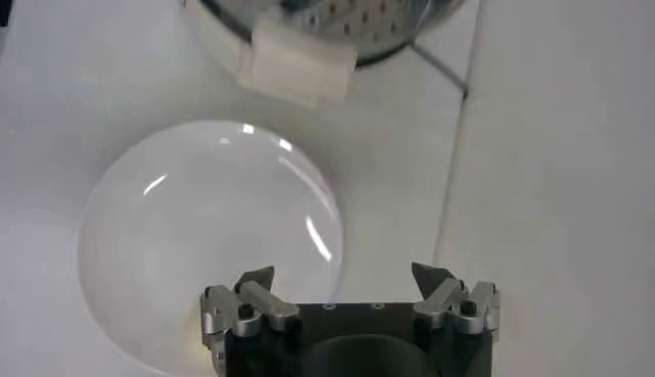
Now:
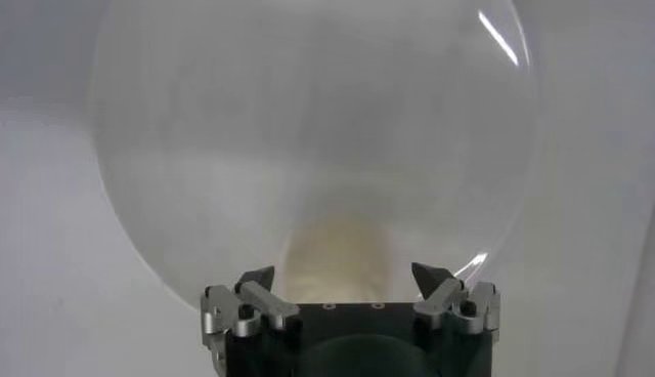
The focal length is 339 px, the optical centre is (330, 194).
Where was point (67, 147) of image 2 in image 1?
[55, 251]
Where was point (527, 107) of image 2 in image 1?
[336, 235]
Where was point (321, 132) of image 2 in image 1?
[214, 246]
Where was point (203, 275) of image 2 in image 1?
[131, 329]
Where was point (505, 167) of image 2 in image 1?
[325, 267]
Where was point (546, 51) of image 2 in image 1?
[352, 202]
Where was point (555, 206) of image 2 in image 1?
[360, 290]
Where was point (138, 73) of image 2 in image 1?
[107, 213]
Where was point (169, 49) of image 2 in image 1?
[127, 201]
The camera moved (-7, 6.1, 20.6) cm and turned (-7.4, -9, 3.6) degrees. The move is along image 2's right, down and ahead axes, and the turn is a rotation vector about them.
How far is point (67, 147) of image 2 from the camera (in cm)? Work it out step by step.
In image 1: (55, 251)
Lens distortion: small
Corrected for the turn = (55, 251) rotated by (7.4, 9, -3.6) degrees = (139, 217)
Shift in x = 139 - 67 = 72 px
Pixels from centre = 139 - 330 = -191 px
Depth = (focal length × move right - pixels from centre × move ahead) / shift = (339 × (-7) - (-191) × 20.6) / 72 = (-2373 - (-3934.6)) / 72 = 1561.6 / 72 = 21.7 cm
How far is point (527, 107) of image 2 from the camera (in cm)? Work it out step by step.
In image 1: (336, 235)
Lens distortion: small
Corrected for the turn = (336, 235) rotated by (7.4, 9, -3.6) degrees = (391, 189)
Shift in x = 391 - 527 = -136 px
Pixels from centre = 391 - 330 = 61 px
Depth = (focal length × move right - pixels from centre × move ahead) / shift = (339 × (-7) - 61 × 20.6) / (-136) = (-2373 - 1256.6) / (-136) = -3629.6 / (-136) = 26.7 cm
